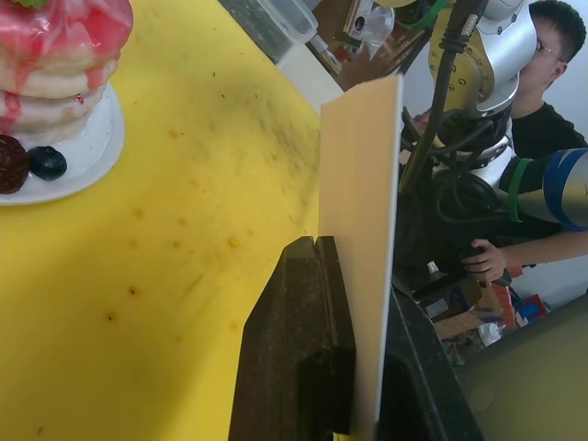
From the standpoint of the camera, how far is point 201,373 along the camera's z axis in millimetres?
144

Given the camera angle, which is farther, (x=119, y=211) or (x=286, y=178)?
(x=286, y=178)

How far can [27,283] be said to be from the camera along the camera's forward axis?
11.7 cm

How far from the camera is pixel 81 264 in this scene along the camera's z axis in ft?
0.435

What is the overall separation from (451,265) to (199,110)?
3.200 ft

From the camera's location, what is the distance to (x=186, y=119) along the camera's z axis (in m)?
0.223

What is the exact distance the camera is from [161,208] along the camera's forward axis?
17.3 cm

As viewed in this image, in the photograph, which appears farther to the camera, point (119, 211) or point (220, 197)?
point (220, 197)

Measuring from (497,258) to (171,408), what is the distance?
0.967 m

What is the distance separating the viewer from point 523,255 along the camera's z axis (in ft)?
2.945

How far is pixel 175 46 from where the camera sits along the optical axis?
254 mm

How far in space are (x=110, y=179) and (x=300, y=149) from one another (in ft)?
0.610

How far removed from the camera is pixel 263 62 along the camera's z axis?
14.48 inches

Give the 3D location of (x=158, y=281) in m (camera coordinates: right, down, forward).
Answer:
(-0.057, 0.026, 0.151)

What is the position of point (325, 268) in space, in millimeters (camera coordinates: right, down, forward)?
(6, 9, 71)

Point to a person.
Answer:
[543, 63]

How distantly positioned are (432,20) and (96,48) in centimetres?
19.6
